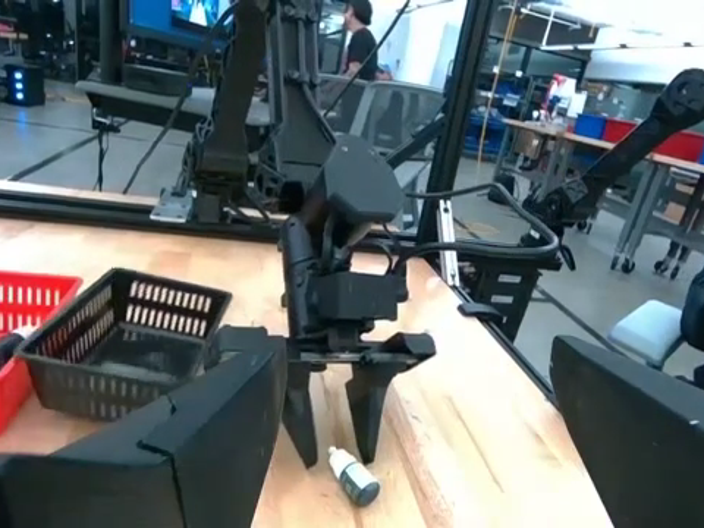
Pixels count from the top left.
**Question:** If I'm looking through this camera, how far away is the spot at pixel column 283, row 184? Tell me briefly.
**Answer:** Looks like 15.8 in.

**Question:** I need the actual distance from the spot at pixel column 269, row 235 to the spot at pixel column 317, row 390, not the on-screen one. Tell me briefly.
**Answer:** About 14.8 in, straight-line.

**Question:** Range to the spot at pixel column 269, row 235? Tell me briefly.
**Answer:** The depth is 29.6 in.

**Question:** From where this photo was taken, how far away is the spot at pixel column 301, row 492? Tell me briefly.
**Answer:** It's about 12.4 in away.

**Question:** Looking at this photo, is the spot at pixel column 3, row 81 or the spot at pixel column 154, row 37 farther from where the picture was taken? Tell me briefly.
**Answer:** the spot at pixel column 3, row 81

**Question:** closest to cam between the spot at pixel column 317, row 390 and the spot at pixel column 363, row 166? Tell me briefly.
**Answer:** The closer one is the spot at pixel column 363, row 166.

